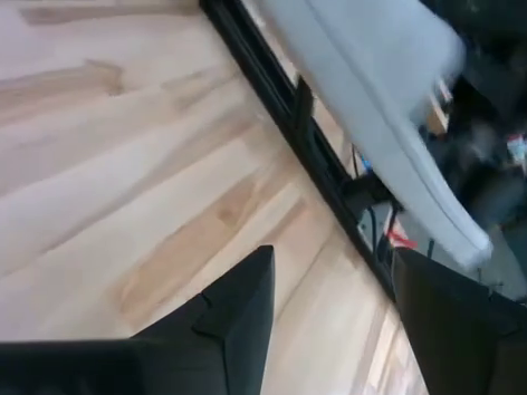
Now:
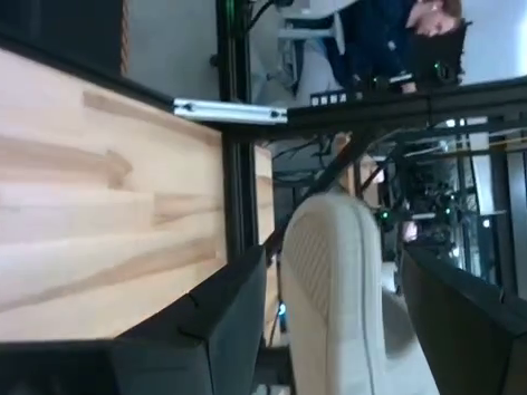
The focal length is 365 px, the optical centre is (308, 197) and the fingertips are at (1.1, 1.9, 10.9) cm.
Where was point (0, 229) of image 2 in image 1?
[16, 169]
